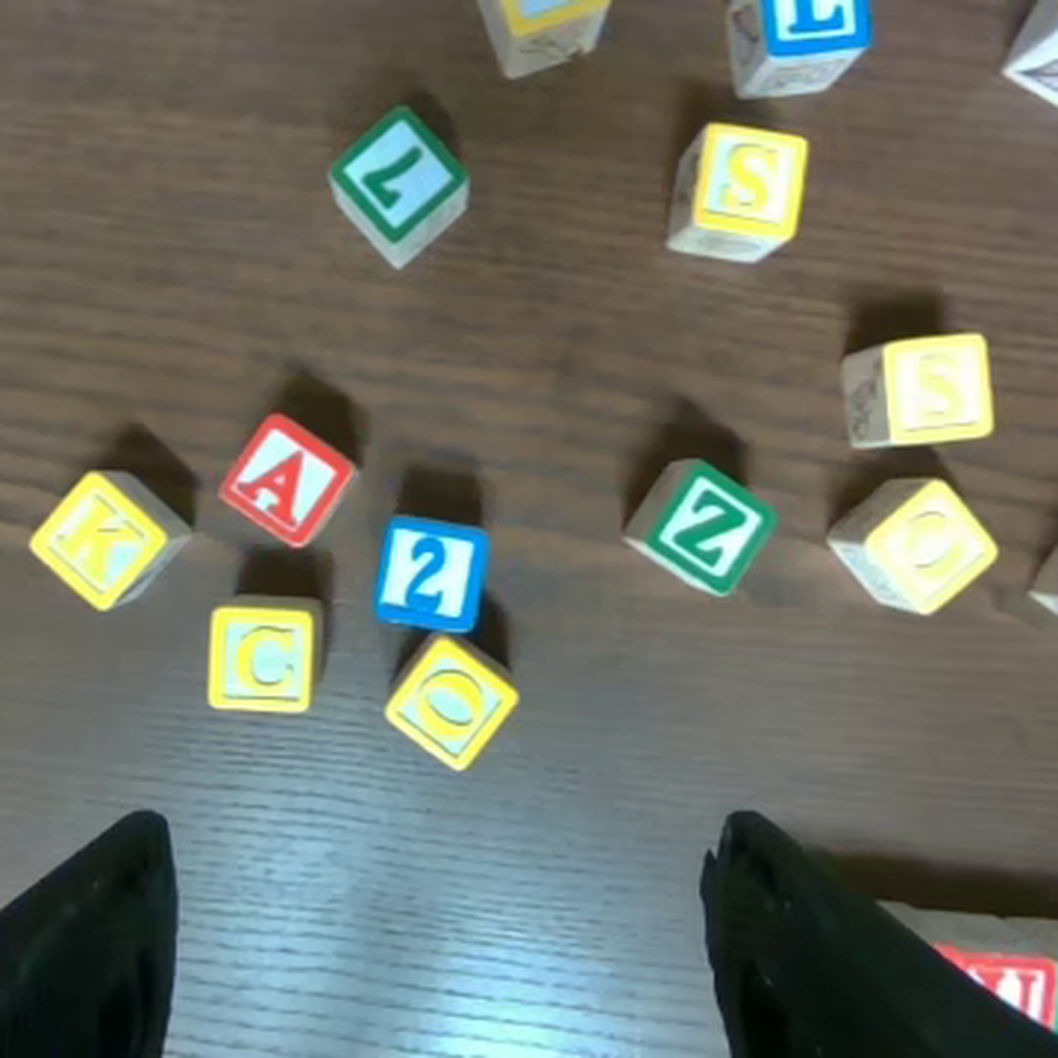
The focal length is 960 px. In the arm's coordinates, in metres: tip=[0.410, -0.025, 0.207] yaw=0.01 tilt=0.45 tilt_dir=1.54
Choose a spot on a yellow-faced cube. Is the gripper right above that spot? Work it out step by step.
Yellow-faced cube: pixel (456, 700)
Going straight down, the gripper lands at: (416, 628)
Offset right in the image ≈ 0.012 m
Offset up in the image ≈ -0.018 m
Image right, in the arm's axes = (cos(yaw), sin(yaw)) = (cos(0.01), sin(0.01)) = (1.000, 0.010)
Image up, in the arm's axes = (-sin(yaw), cos(yaw)) = (-0.010, 1.000)
Move = offset right * image right + offset up * image up = 0.012 * (1.000, 0.010) + (-0.018) * (-0.010, 1.000) = (0.012, -0.018) m
New position = tip + move = (0.410, -0.025) + (0.012, -0.018) = (0.422, -0.043) m
Distance to move = sqrt(0.012^2 + (-0.018)^2) = 0.022 m
Lined up (within 0.02 m)? 0.022 >= 0.02, so no
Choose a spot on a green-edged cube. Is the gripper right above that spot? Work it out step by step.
Green-edged cube: pixel (703, 524)
Going straight down, the gripper lands at: (416, 628)
Offset right in the image ≈ 0.083 m
Offset up in the image ≈ 0.034 m
Image right, in the arm's axes = (cos(yaw), sin(yaw)) = (cos(0.01), sin(0.01)) = (1.000, 0.010)
Image up, in the arm's axes = (-sin(yaw), cos(yaw)) = (-0.010, 1.000)
Move = offset right * image right + offset up * image up = 0.083 * (1.000, 0.010) + 0.034 * (-0.010, 1.000) = (0.083, 0.035) m
New position = tip + move = (0.410, -0.025) + (0.083, 0.035) = (0.493, 0.010) m
Distance to move = sqrt(0.083^2 + 0.035^2) = 0.090 m
Lined up (within 0.02 m)? 0.090 >= 0.02, so no
